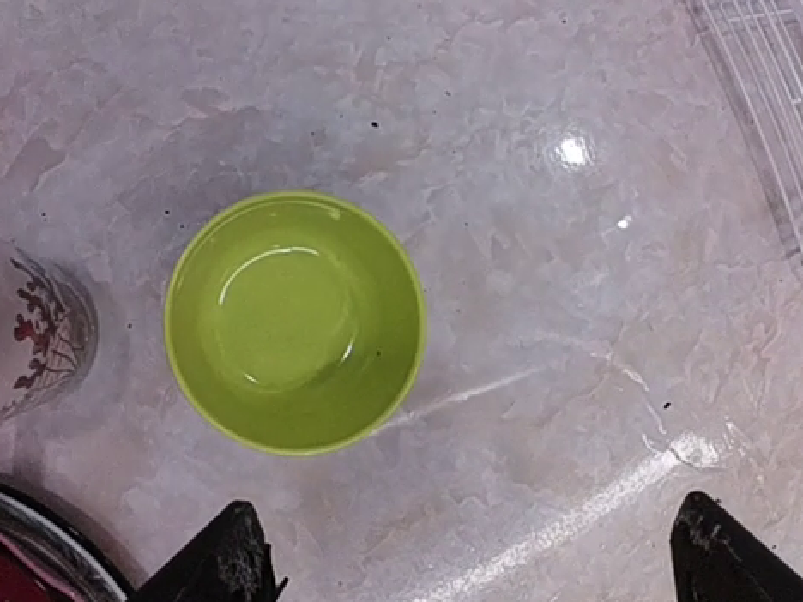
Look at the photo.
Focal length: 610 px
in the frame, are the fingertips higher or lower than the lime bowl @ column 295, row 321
lower
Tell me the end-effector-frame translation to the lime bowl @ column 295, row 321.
left by 8 cm, down by 8 cm, forward by 17 cm
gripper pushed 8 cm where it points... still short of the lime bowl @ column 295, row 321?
yes
